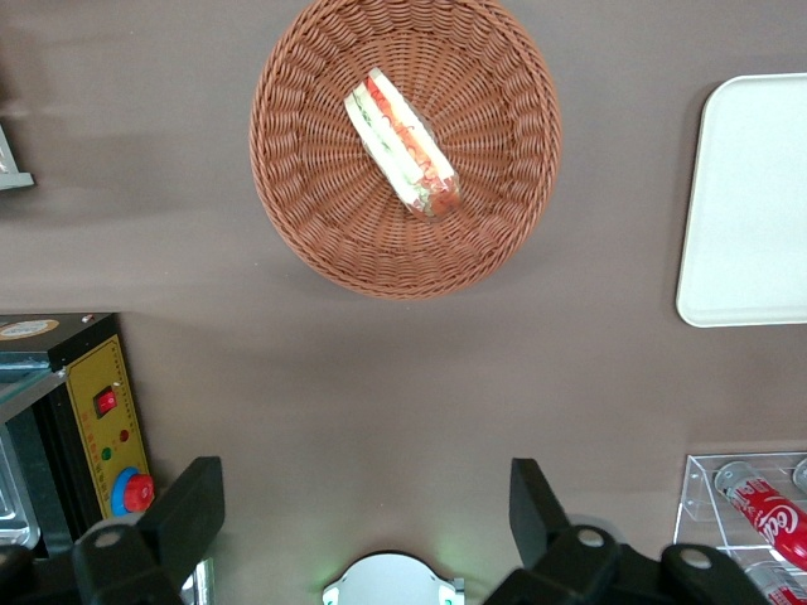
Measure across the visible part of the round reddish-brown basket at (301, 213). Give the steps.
Actual size ~ 29.3 cm
Opposite edges: (250, 149), (560, 149)
Size in pixels = 560 - 250 = 310 px
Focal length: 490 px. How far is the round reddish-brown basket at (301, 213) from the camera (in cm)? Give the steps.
Distance = focal length * actual size / size in pixels = 490 * 29.3 / 310 = 46.3 cm
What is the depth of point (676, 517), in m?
0.662
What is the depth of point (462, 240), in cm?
52.7
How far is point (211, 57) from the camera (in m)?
0.481
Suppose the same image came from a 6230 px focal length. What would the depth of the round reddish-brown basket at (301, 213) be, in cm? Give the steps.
Distance = focal length * actual size / size in pixels = 6230 * 29.3 / 310 = 588.8 cm
